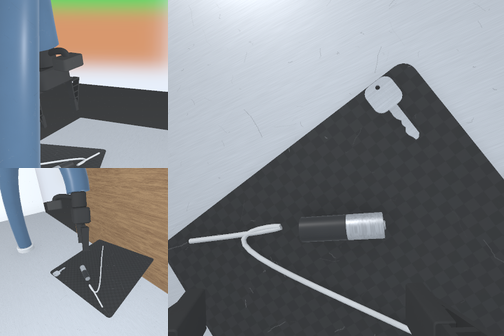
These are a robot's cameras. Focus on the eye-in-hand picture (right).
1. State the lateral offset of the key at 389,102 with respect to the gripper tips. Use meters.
Should be 0.070 m right.
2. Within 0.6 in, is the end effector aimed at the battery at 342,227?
no
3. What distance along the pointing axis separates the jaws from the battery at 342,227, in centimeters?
Still 10.9 cm.
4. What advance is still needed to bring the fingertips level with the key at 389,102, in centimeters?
Roughly 12.0 cm.
